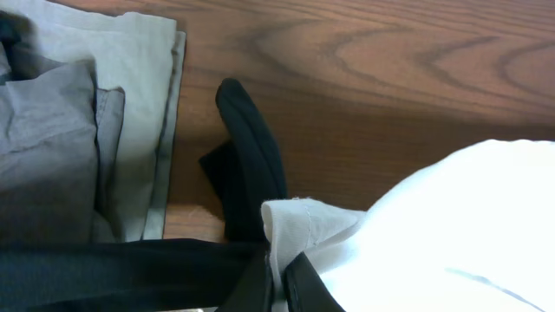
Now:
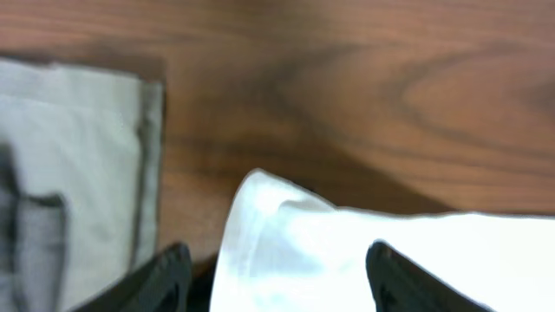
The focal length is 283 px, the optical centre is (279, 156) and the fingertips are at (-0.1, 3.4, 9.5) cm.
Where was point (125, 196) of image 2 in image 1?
[162, 89]
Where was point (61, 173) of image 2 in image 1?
[123, 75]
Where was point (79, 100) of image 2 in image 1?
[140, 31]
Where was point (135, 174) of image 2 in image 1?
[169, 77]
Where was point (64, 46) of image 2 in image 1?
[122, 8]
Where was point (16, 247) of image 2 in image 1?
[96, 113]
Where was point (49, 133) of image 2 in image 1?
[119, 51]
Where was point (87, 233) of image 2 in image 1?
[136, 110]
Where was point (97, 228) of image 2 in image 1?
[142, 108]
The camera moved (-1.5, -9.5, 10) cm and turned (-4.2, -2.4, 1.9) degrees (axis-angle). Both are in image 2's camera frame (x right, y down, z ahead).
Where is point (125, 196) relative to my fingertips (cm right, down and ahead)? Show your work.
Match in image 1: (162, 89)
Lens distortion: small
Without the rotation = (162, 89) rotated by (4.2, 2.4, -1.9) degrees = (171, 72)
Parallax in y = 72 − 196 = -124 px
Pixels from centre = 72 − 156 = -84 px
Depth = (focal length × move down − pixels from centre × move ahead) / parallax = (283 × (-9.5) − (-84) × 10) / (-124) = (-2688.5 − (-840)) / (-124) = -1848.5 / (-124) = 14.9 cm
Right of the camera = (x − centre x) × depth / focal length = (125 − 279) × 14.9 / 283 = -8.1 cm
Down from the camera = (y − centre y) × depth / focal length = (196 − 156) × 14.9 / 283 = 2.1 cm
From the fingertips = (right, down, depth) − fingertips = (-8.1, 2.1, 14.9) − (-0.1, 3.4, 9.5) = (-8.0, -1.3, 5.4) cm
Between the fingers? no
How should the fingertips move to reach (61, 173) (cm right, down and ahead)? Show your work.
Match in image 1: (123, 75)
Lens distortion: small
Without the rotation = (123, 75) rotated by (4.2, 2.4, -1.9) degrees = (132, 59)
Parallax in y = 59 − 173 = -114 px
Pixels from centre = 59 − 156 = -97 px
Depth = (focal length × move down − pixels from centre × move ahead) / parallax = (283 × (-9.5) − (-97) × 10) / (-114) = (-2688.5 − (-970)) / (-114) = -1718.5 / (-114) = 15.1 cm
Right of the camera ≈ -11.9 cm
Down from the camera ≈ 0.9 cm
From the fingertips = (right, down, depth) − fingertips = (-11.9, 0.9, 15.1) − (-0.1, 3.4, 9.5) = (-11.8, -2.5, 5.6) cm
Between the fingers? no
